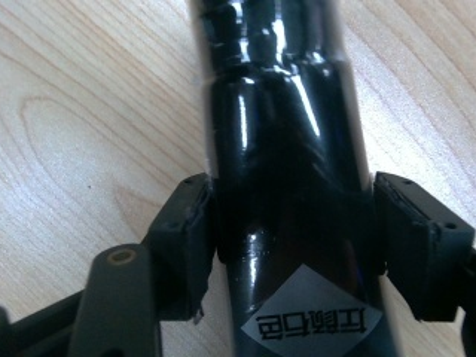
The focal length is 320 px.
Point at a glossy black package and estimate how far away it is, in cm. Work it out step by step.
Position in the image: (296, 246)
Opposite edges: (213, 189), (366, 167)
Size in pixels = sqrt((366 - 213)^2 + (189 - 167)^2) = 155 px
Physical size ≈ 3.9 cm
Depth = focal length * physical size / size in pixels = 320 * 3.9 / 155 = 8.1 cm
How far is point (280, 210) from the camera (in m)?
0.076
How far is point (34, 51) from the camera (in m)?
0.107
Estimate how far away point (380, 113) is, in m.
0.107
